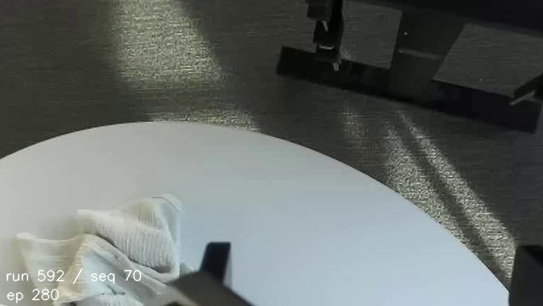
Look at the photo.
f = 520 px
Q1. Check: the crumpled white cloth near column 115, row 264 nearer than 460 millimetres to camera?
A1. No.

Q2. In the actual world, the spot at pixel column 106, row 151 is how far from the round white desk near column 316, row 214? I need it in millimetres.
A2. 256 millimetres.

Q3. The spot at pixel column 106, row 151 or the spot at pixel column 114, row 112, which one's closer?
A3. The spot at pixel column 106, row 151.

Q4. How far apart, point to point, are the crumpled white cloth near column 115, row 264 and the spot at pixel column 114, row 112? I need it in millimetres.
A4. 859 millimetres.

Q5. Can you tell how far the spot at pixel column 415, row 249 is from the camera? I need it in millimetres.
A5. 512 millimetres.

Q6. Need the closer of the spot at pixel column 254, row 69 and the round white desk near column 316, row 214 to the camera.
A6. The round white desk near column 316, row 214.

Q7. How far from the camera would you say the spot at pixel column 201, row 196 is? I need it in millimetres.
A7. 576 millimetres.

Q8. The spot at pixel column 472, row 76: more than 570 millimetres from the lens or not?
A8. Yes.

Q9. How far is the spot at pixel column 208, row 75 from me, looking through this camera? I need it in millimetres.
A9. 1334 millimetres.

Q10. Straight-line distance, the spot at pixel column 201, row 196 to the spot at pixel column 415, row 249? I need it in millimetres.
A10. 234 millimetres.

